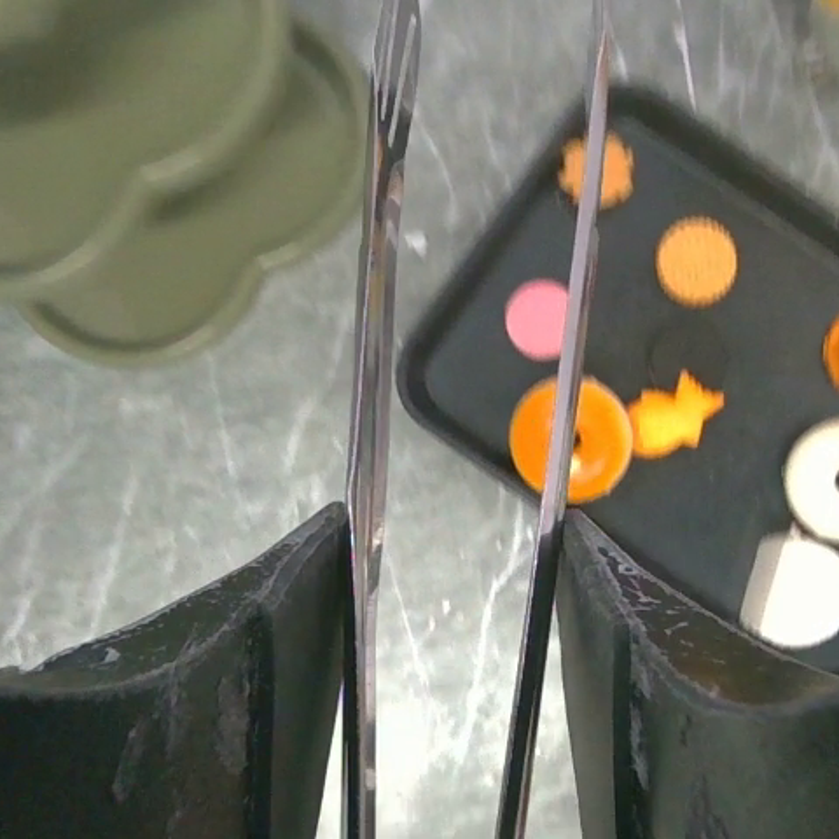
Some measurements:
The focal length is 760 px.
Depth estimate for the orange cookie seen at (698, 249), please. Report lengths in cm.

44.7 cm

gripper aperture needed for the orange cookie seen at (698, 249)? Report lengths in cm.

4.8 cm

